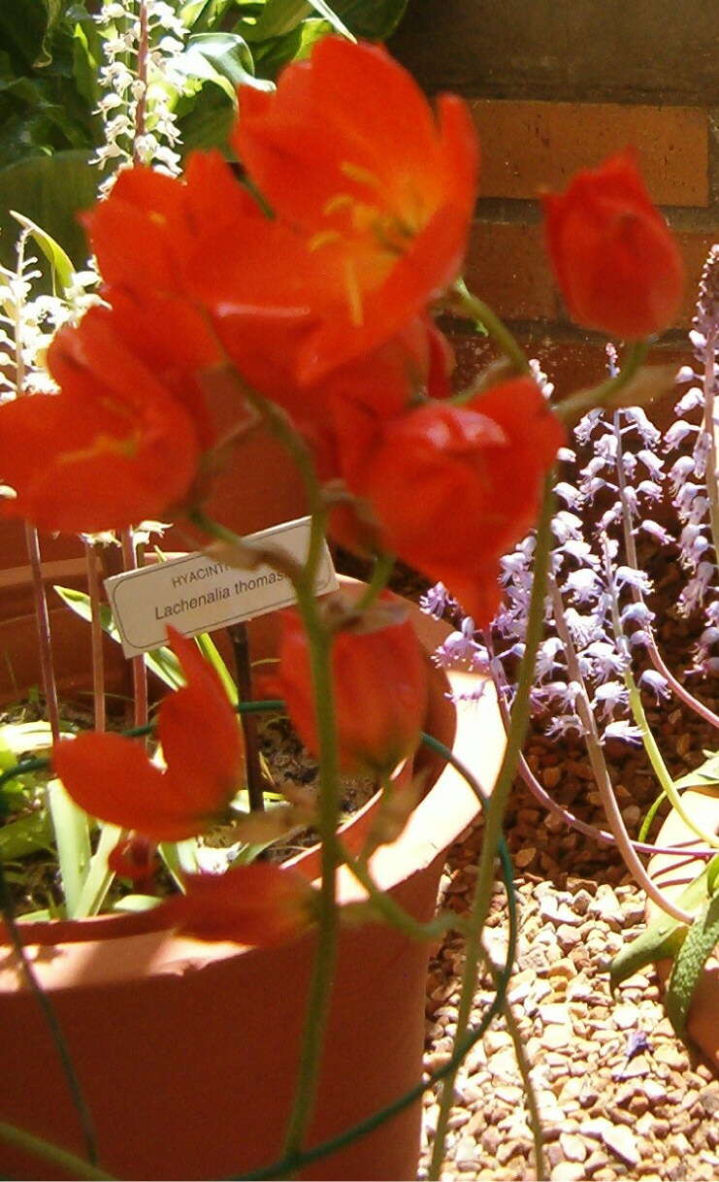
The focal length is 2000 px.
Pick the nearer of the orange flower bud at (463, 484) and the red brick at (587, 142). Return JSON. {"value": "orange flower bud"}
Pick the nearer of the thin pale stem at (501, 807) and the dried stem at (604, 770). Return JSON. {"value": "thin pale stem"}
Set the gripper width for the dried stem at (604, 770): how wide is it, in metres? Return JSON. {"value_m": 0.005}
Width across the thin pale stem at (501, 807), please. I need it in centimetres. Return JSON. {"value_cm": 0.3}
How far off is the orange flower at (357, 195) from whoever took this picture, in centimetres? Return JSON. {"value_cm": 40.2}
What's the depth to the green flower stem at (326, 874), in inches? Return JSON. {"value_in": 15.9}
